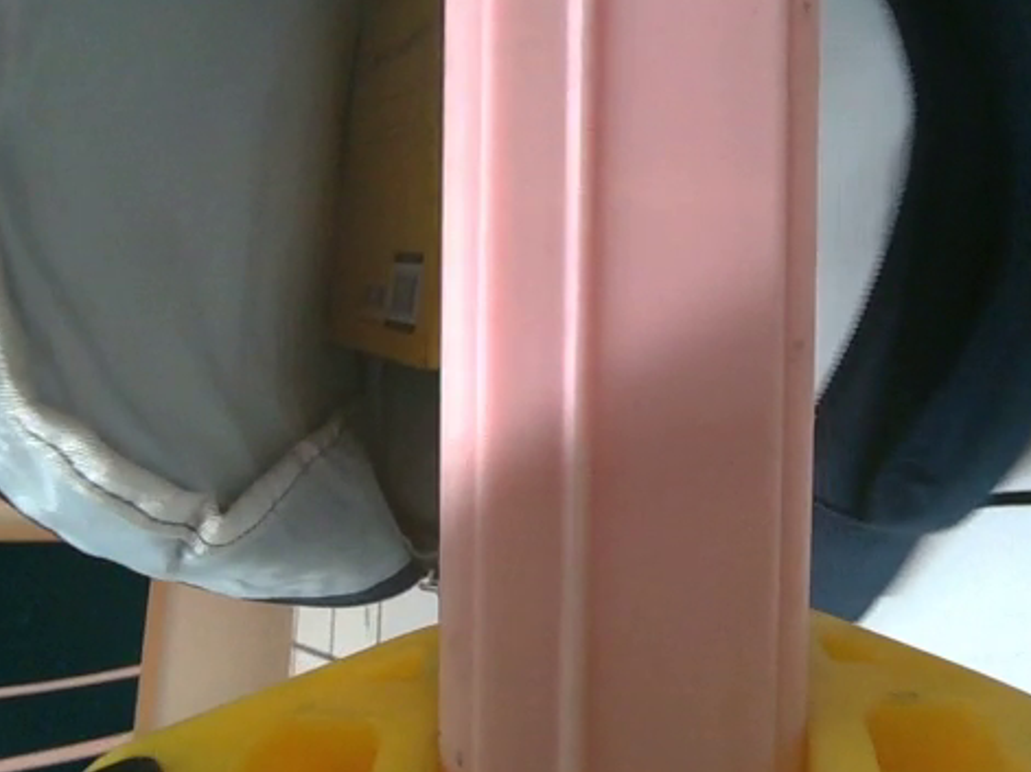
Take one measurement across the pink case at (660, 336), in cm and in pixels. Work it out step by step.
True span ≈ 2.8 cm
Edges: (443, 334), (813, 338)
Span in the image = √((813 - 443)² + (338 - 334)²) = 370 px
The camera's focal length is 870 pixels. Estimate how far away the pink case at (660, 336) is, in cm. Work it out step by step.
Depth = focal length · true span / span in the image = 870 · 2.8 / 370 = 6.6 cm
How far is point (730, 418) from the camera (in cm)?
6.2
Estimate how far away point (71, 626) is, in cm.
69.7
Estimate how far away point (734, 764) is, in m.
0.062
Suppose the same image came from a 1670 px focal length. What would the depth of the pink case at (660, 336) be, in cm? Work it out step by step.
Depth = focal length · true span / span in the image = 1670 · 2.8 / 370 = 12.6 cm
